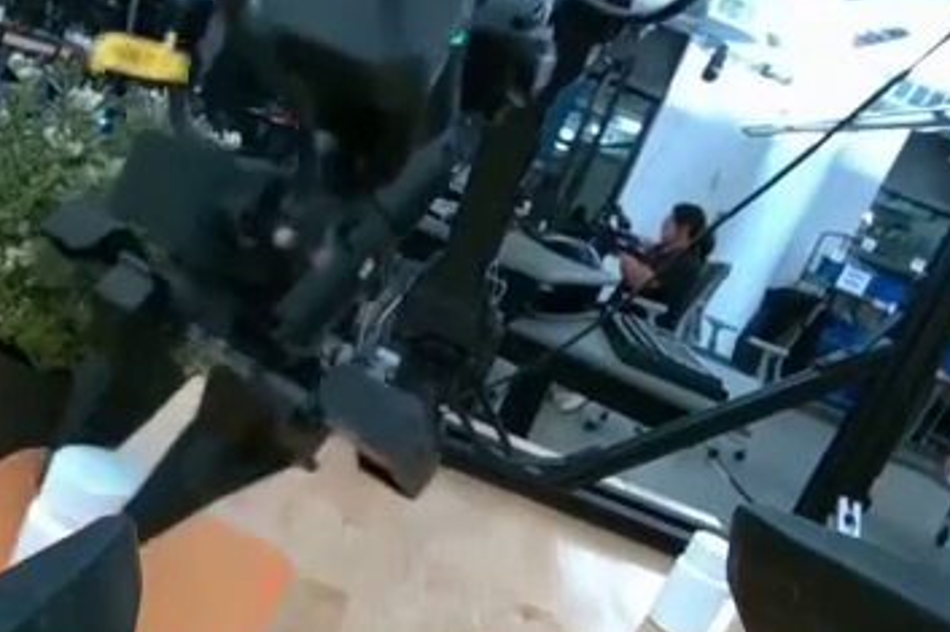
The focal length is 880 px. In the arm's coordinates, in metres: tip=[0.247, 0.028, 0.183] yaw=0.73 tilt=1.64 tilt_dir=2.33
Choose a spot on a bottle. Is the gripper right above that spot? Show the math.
Bottle: pixel (92, 480)
Where the gripper would land: below the picture
Gap right in the picture: about -0.073 m
Gap up in the picture: about 0.198 m
Picture right, in the arm's axes = (cos(yaw), sin(yaw)) = (cos(0.73), sin(0.73)) = (0.745, 0.667)
Picture up, in the arm's axes = (-sin(yaw), cos(yaw)) = (-0.667, 0.745)
Move = gap right * picture right + gap up * picture up = -0.073 * (0.745, 0.667) + 0.198 * (-0.667, 0.745) = (-0.186, 0.099) m
Target = tip + move = (0.247, 0.028) + (-0.186, 0.099) = (0.061, 0.127) m
Distance to move = sqrt((-0.186)^2 + 0.099^2) = 0.211 m
Lined up (within 0.02 m)? 0.211 >= 0.02, so no
